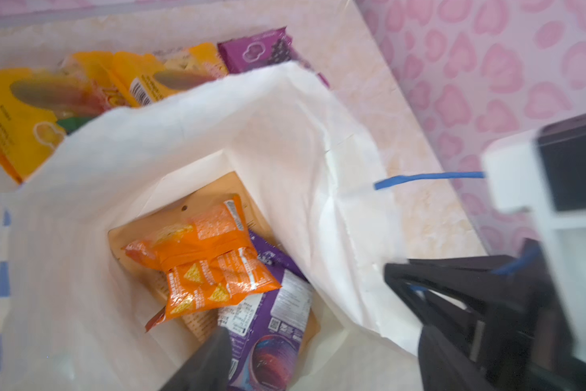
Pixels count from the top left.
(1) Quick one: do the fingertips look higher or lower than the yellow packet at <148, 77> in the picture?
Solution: lower
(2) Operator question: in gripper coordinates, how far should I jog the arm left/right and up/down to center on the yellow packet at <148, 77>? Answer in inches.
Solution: 8.6 left / 2.1 up
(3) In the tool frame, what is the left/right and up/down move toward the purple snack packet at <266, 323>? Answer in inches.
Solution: 2.6 left / 7.5 down
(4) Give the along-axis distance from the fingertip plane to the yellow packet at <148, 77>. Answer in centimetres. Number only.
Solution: 30.7
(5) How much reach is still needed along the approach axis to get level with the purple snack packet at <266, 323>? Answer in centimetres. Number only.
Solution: 16.0
